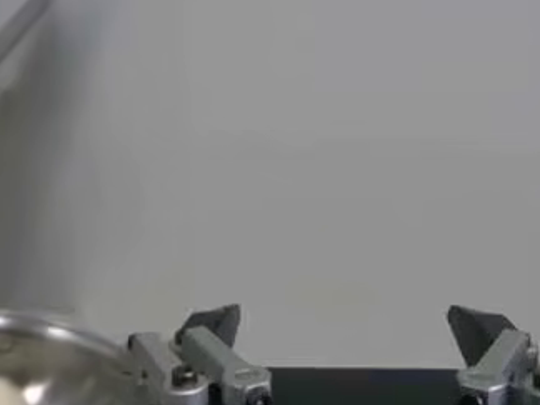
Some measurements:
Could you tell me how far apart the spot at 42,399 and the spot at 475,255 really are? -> Straight line: 0.390 m.
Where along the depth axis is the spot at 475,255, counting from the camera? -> Maybe 0.488 m.
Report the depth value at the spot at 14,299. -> The depth is 1.091 m.
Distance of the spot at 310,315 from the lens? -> About 0.611 m.
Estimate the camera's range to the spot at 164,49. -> About 0.900 m from the camera.
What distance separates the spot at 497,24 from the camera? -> The spot at 497,24 sits about 0.508 m away.
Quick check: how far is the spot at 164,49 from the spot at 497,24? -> Close to 0.555 m.
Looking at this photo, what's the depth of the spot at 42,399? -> Looks like 0.475 m.
